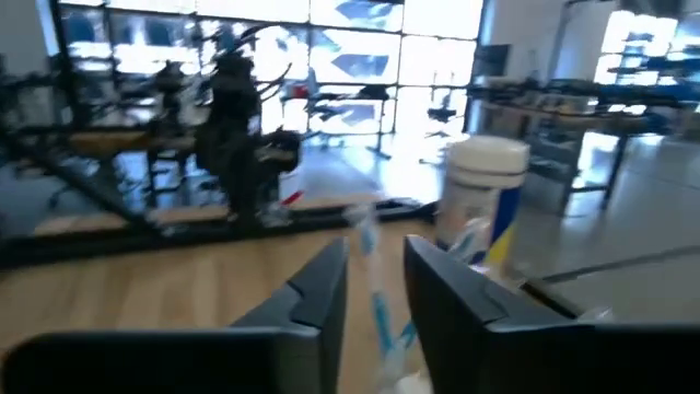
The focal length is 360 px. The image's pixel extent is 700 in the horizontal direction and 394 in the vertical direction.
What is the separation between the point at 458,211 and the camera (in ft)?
1.58

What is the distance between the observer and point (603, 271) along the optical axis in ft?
7.32

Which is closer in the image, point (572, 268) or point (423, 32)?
point (572, 268)

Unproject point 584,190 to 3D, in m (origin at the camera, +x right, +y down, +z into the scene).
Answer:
(2.189, -0.030, 3.269)

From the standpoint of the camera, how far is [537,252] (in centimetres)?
245.1

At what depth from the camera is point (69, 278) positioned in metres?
0.50

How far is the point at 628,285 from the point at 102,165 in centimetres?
282.4

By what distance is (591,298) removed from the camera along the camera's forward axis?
1.96 meters

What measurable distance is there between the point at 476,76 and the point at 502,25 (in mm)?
595

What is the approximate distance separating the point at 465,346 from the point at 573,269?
2617 millimetres

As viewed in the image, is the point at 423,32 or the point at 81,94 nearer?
the point at 81,94

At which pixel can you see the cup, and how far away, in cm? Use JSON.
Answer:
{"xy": [461, 210], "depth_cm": 47.9}

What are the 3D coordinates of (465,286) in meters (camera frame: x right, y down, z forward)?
(0.024, 0.019, 0.073)

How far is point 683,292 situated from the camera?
2.04 meters

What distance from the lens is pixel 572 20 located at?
11.651 ft

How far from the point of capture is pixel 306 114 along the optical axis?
15.049ft

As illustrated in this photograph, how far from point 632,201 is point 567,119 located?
1.16m

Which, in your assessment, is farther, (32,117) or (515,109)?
(515,109)
